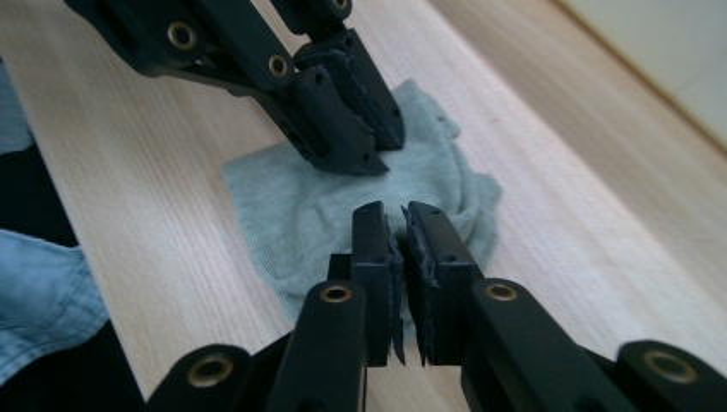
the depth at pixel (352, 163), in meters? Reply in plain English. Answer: Maybe 0.107 m.
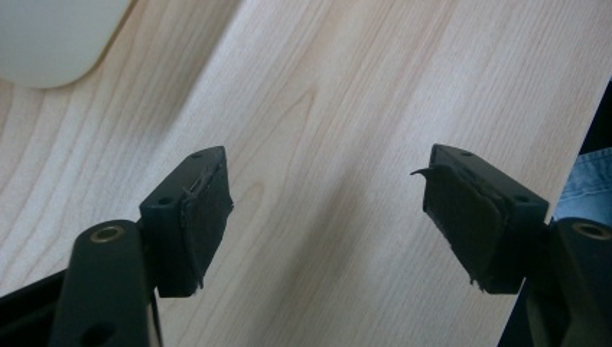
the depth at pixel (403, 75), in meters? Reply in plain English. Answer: Maybe 0.146 m.
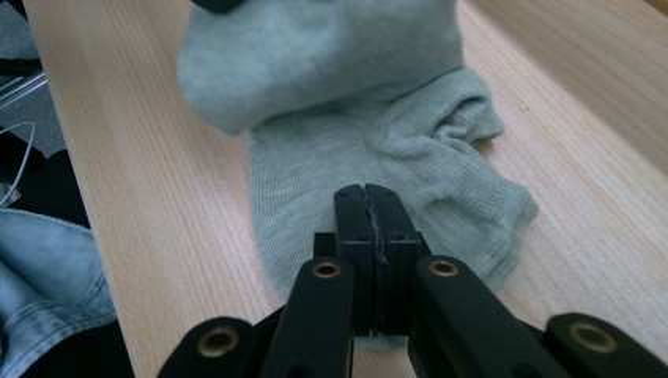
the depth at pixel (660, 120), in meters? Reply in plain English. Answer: Maybe 0.107 m.
